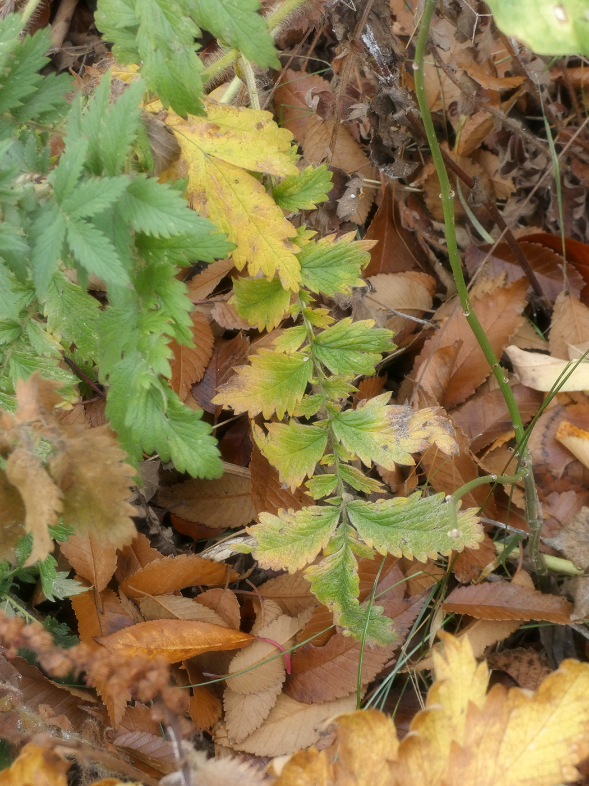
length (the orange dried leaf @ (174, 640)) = 5.4cm
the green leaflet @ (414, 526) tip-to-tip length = 4.3cm
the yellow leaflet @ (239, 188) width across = 3.5cm
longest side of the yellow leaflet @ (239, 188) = 6.7cm
